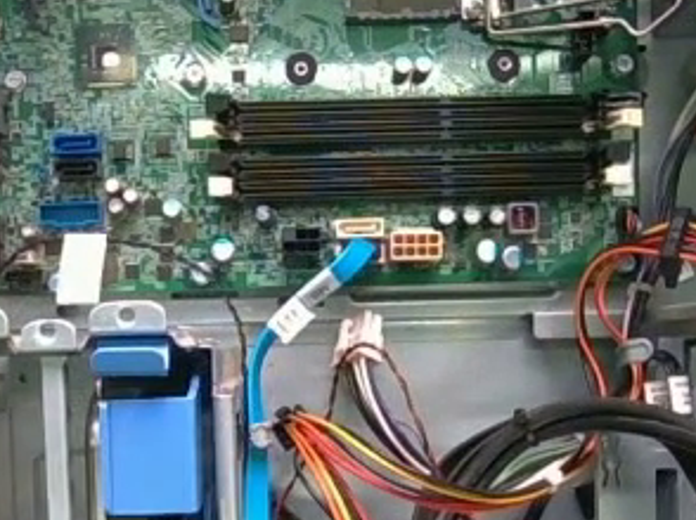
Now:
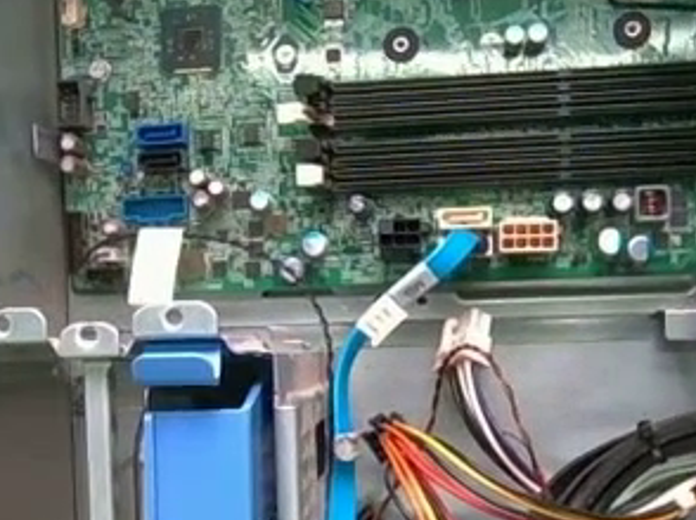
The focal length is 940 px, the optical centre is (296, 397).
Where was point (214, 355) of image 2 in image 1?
[163, 349]
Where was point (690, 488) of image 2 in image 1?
[558, 467]
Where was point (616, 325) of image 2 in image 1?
[491, 325]
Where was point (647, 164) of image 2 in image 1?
[518, 183]
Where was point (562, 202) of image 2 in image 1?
[445, 215]
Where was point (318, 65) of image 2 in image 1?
[225, 84]
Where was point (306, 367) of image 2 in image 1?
[227, 362]
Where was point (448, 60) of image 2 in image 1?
[344, 84]
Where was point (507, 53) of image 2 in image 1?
[396, 80]
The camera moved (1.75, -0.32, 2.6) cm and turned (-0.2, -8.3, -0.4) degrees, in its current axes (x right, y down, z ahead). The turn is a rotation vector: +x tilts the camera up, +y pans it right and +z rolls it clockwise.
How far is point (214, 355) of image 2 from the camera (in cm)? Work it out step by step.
In image 1: (163, 349)
Lens distortion: small
With the camera's turn undone = (163, 349) rotated by (0.2, 8.3, 0.4) degrees = (300, 346)
Disparity in x = 300 - 214 = 86 px
Pixels from centre = 300 - 296 = 4 px
Depth = (focal length * move right - pixels from centre * move ahead) / disparity = (940 * 1.75 - 4 * 2.6) / 86 = (1645 - 10.4) / 86 = 1634.6 / 86 = 19.0 cm
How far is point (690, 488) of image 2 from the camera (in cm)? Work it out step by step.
In image 1: (558, 467)
Lens distortion: small
With the camera's turn undone = (558, 467) rotated by (0.2, 8.3, 0.4) degrees = (711, 470)
Disparity in x = 711 - 690 = 21 px
Pixels from centre = 711 - 296 = 415 px
Depth = (focal length * move right - pixels from centre * move ahead) / disparity = (940 * 1.75 - 415 * 2.6) / 21 = (1645 - 1079) / 21 = 566 / 21 = 27.0 cm
